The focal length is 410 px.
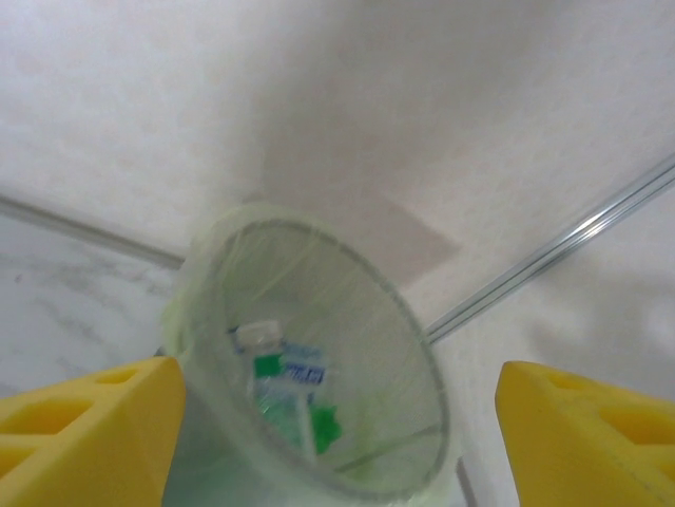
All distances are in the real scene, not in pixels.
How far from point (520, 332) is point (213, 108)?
2.423ft

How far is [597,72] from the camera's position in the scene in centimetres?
56.4

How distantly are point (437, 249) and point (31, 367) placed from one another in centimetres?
64.8

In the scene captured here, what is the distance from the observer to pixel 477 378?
0.911 meters

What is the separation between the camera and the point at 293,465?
24.7 centimetres

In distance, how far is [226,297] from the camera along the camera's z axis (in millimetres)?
452

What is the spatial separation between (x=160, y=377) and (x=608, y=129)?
2.508ft

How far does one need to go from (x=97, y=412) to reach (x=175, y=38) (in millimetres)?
473

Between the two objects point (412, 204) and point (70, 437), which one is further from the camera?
point (412, 204)

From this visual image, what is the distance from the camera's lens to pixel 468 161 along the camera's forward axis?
64.3cm

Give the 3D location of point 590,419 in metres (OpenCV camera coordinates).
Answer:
(0.041, 0.027, 0.066)

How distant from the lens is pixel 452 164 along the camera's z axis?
64.3 centimetres

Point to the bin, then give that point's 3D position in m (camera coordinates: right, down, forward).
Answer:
(369, 349), at (0.039, 0.113, 0.480)

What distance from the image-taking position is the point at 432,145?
23.91 inches

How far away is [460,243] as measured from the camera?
79.9 cm

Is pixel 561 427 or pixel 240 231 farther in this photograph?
pixel 240 231

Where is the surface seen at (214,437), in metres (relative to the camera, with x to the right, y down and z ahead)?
(-0.082, 0.126, 0.278)

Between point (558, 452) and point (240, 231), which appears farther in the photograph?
point (240, 231)
